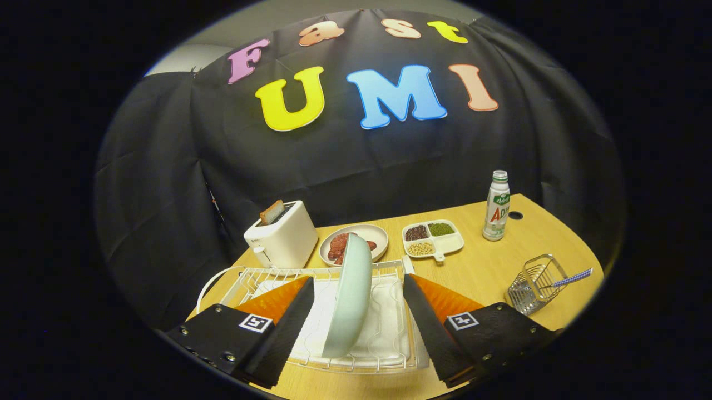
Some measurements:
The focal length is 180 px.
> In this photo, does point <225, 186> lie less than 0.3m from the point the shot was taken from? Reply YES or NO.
NO
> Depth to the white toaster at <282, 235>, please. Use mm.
Around 395mm
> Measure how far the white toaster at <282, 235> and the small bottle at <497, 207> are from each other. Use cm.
Around 52cm
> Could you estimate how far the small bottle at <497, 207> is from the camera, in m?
Around 0.34m
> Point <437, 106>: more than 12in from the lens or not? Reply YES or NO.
YES
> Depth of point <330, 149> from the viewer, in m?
Around 0.68m
